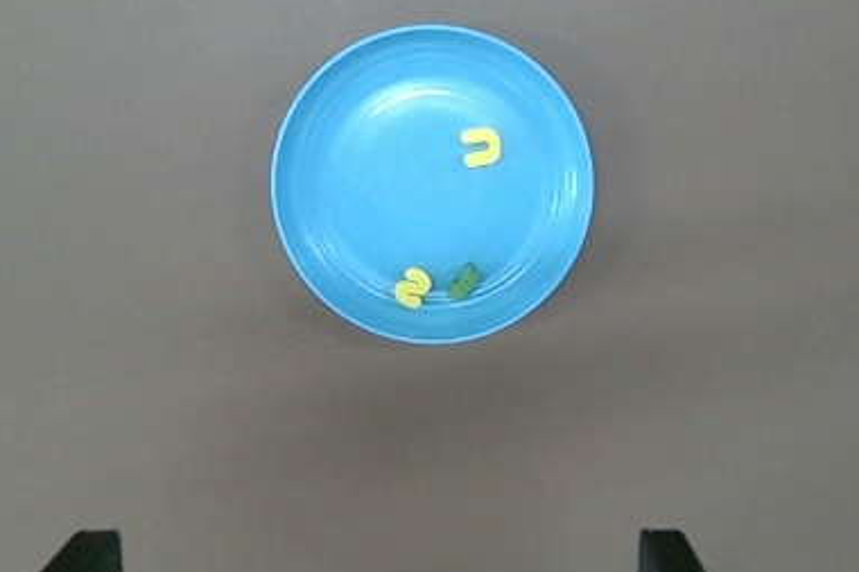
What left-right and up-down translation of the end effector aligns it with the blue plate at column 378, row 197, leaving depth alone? 2.9 centimeters left, 4.0 centimeters up
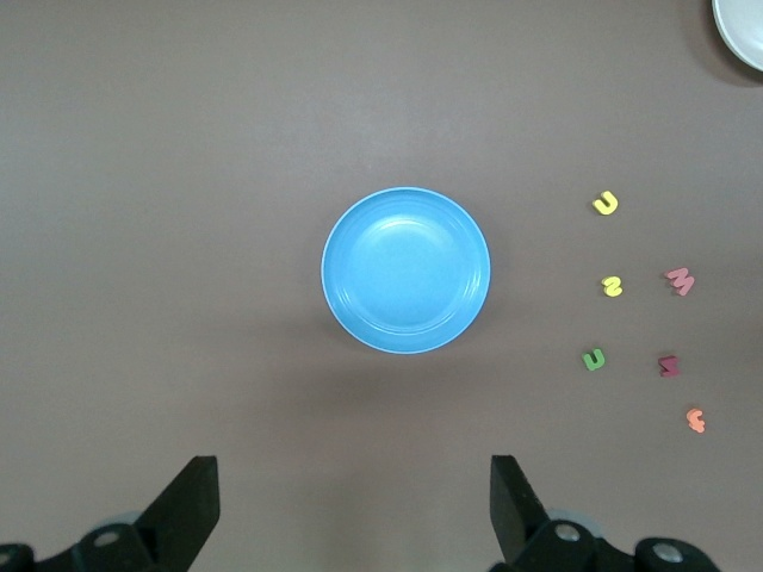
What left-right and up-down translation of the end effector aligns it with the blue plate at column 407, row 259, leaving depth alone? 3.6 centimeters right, 6.6 centimeters up
